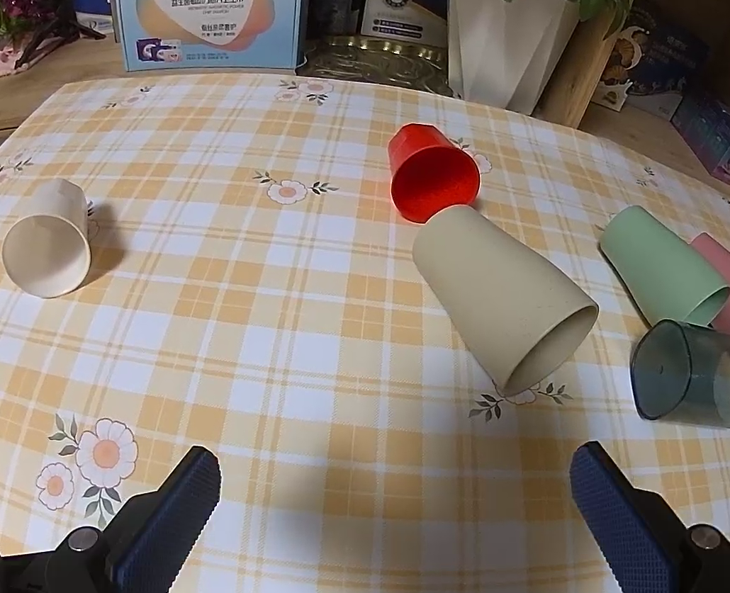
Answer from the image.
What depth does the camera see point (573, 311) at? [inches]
7.6

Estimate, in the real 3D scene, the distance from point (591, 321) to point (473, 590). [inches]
6.3

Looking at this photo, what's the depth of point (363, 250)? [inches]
11.8

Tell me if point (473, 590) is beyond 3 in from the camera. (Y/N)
Y

